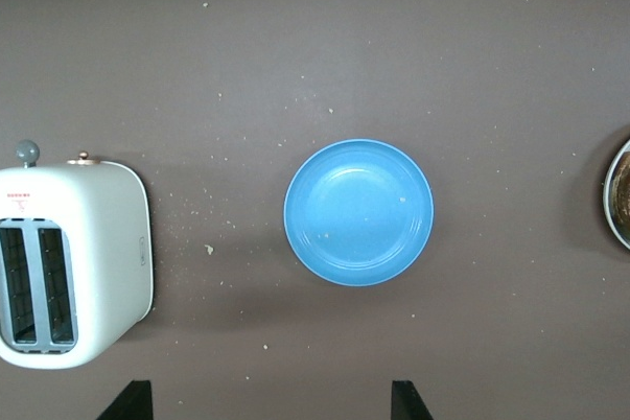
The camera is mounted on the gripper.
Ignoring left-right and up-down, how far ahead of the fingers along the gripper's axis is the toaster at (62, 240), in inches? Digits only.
10.6
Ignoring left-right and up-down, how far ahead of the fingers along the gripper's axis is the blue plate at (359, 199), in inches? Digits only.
15.6
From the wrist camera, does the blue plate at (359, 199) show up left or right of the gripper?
right
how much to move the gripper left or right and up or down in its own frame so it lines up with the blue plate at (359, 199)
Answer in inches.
right 3.6; up 3.0
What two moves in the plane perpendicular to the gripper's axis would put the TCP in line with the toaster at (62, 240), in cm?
left 24.4; up 3.3
